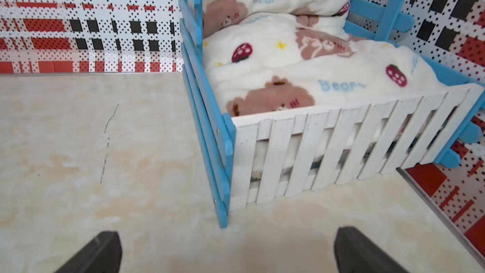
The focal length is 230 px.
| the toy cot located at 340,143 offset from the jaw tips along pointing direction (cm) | 12.4 |
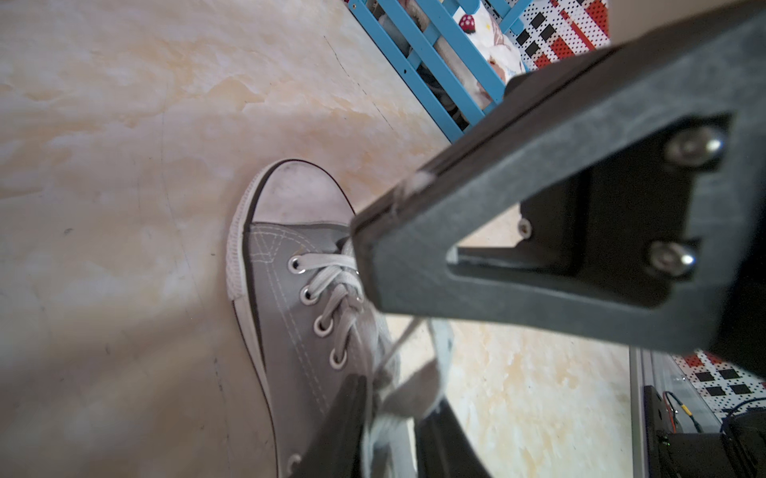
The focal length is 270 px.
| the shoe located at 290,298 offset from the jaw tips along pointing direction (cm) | 4.0 |
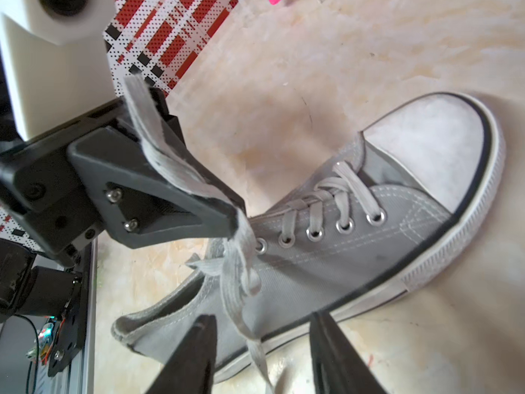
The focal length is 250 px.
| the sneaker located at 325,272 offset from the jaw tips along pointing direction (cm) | 4.3 |
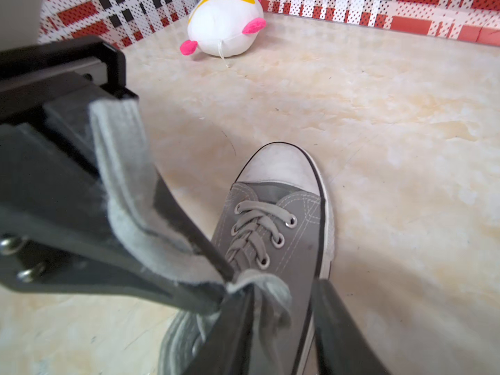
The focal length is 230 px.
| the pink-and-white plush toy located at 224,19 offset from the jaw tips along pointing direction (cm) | 34.1 |
